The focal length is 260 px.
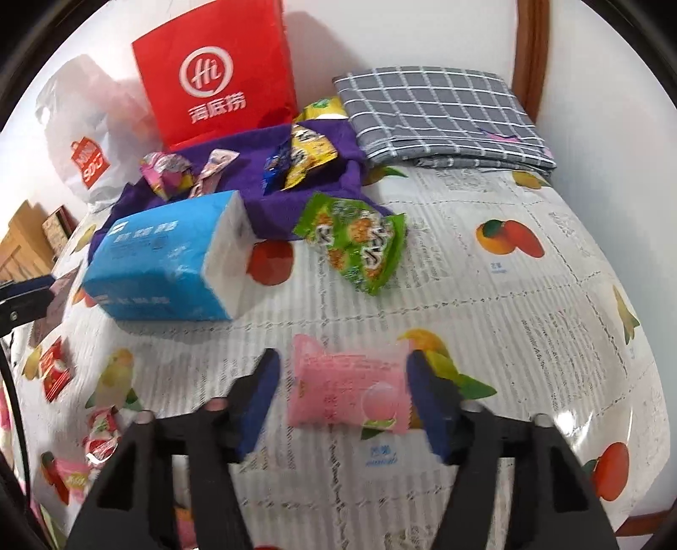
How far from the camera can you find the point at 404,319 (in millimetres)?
172

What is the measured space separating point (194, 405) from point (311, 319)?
0.10 m

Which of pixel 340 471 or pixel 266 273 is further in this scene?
pixel 266 273

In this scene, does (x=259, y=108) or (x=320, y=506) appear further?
(x=259, y=108)

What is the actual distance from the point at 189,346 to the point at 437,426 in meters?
0.17

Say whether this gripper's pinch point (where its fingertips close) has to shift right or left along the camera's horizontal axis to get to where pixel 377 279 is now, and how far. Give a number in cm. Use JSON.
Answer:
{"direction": "right", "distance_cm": 2.2}

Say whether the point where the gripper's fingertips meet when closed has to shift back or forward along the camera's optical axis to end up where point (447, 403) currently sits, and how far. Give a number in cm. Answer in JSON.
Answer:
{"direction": "back", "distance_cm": 5.8}

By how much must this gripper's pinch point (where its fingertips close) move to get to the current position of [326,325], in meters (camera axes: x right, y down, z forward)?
(-0.013, -0.012, 0.045)

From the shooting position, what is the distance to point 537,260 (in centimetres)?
19.6

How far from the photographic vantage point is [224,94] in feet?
0.89

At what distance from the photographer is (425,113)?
30.9 centimetres

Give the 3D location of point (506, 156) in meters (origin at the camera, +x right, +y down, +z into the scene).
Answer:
(0.225, -0.182, 0.276)

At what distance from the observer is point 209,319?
0.18 m

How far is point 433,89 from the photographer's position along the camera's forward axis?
32.1 cm

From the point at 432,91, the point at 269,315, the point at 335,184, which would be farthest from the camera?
the point at 432,91

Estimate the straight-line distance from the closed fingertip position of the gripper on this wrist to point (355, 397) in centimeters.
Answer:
2.3

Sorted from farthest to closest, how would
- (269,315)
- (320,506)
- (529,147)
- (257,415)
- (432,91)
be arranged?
(432,91) → (529,147) → (269,315) → (320,506) → (257,415)

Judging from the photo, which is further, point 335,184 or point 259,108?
point 259,108

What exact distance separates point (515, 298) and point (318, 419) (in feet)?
0.55

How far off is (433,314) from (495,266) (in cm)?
7.9

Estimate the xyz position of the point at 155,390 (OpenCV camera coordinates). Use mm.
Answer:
(-140, 76, 145)

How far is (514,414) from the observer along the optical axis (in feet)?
0.41

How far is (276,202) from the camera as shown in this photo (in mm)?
201

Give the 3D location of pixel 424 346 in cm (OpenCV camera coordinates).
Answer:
(5.1, 3.8, 16.0)

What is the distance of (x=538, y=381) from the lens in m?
0.13

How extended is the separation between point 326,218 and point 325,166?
0.11m

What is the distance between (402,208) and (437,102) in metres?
0.25
